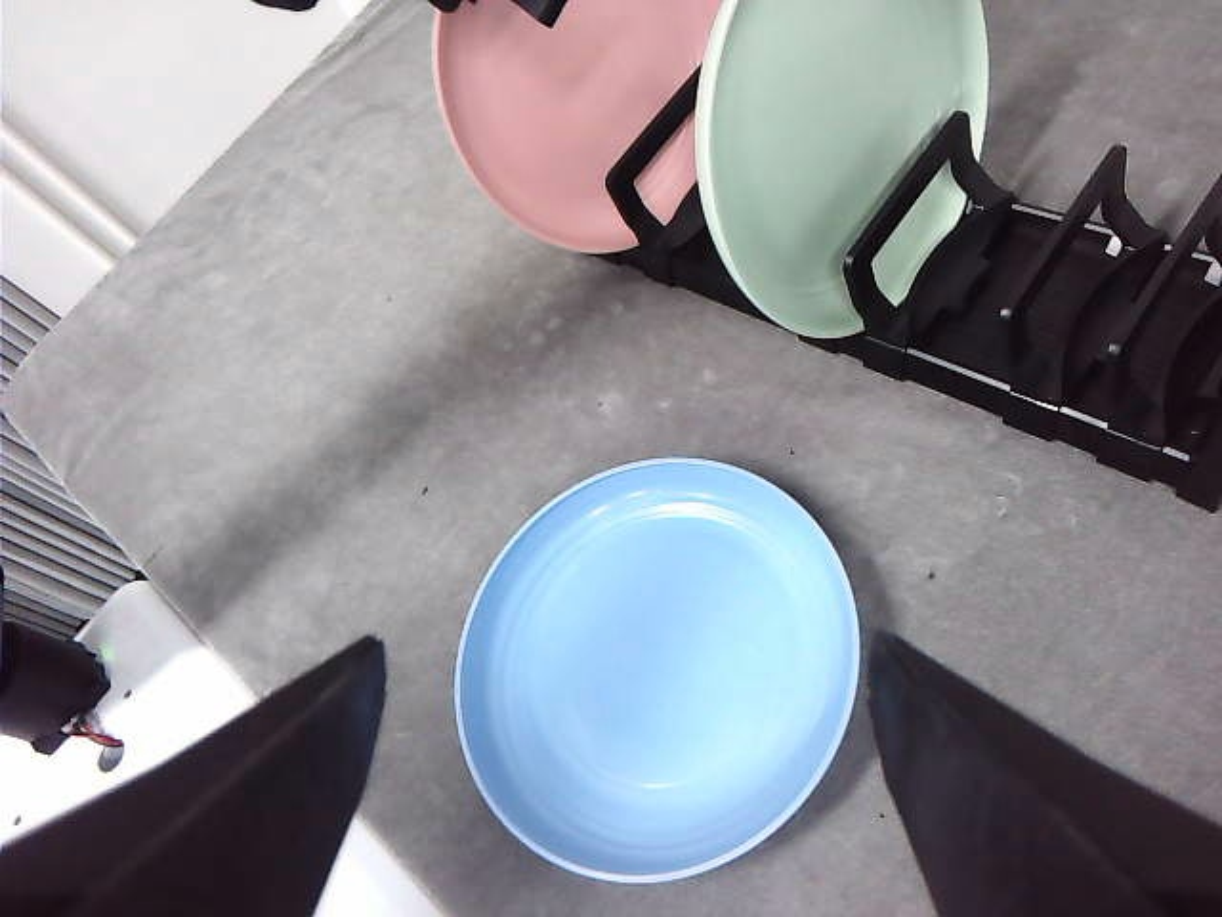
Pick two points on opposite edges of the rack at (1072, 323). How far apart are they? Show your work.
Actual size ≈ 13.1 cm
Edges: (1010, 425), (1124, 150)
Size in the image = √((1124 - 1010)² + (425 - 150)²) = 298 px
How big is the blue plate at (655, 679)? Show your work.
Actual size ≈ 19.2 cm
Edges: (656, 461), (656, 881)
Size in the image = 881 - 461 = 420 px
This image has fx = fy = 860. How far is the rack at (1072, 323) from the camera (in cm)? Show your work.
Depth = focal length · actual size / size in the image = 860 · 13.1 / 298 = 37.8 cm
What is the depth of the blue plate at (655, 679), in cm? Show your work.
Depth = focal length · actual size / size in the image = 860 · 19.2 / 420 = 39.3 cm
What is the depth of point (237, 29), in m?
1.436
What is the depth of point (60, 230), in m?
1.351
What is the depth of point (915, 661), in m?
0.109
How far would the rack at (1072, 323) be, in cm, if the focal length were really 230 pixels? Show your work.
Depth = focal length · actual size / size in the image = 230 · 13.1 / 298 = 10.1 cm
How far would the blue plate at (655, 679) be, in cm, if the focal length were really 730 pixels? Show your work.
Depth = focal length · actual size / size in the image = 730 · 19.2 / 420 = 33.4 cm
